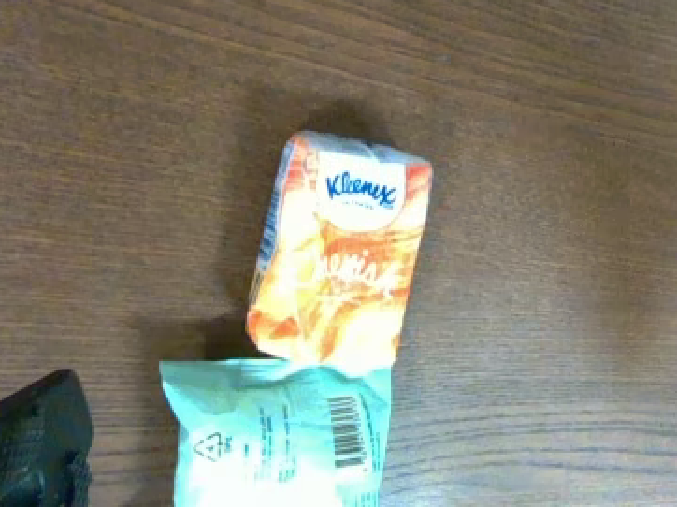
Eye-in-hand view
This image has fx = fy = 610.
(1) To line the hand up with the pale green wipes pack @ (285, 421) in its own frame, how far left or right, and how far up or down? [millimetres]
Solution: left: 35, then down: 88
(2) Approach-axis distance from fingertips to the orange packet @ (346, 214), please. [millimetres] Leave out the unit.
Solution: 112
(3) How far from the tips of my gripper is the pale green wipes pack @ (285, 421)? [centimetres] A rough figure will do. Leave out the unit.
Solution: 12
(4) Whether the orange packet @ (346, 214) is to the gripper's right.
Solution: no
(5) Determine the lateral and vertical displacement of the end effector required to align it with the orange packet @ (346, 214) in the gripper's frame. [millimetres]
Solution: left: 15, then down: 28
